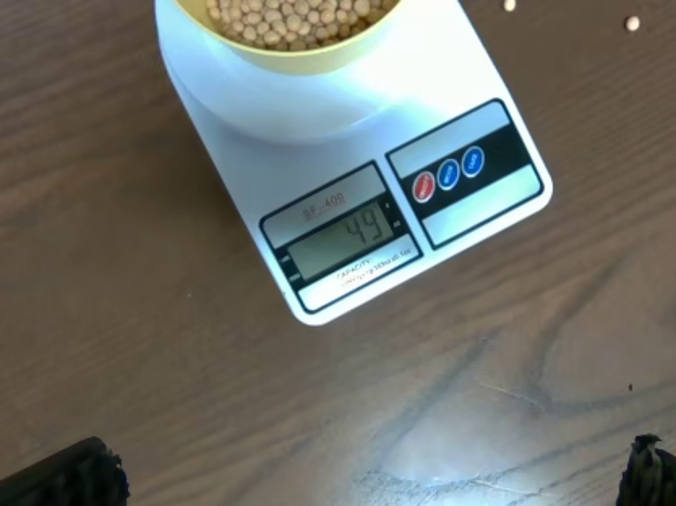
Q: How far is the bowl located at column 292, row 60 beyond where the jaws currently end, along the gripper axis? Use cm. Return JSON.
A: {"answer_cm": 16.8}
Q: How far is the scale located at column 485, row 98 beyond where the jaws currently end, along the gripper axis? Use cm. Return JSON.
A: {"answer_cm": 21.7}
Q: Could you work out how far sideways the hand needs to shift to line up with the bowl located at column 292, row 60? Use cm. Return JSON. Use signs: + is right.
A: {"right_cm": -3.5}
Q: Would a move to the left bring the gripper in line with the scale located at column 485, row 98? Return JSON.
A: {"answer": false}
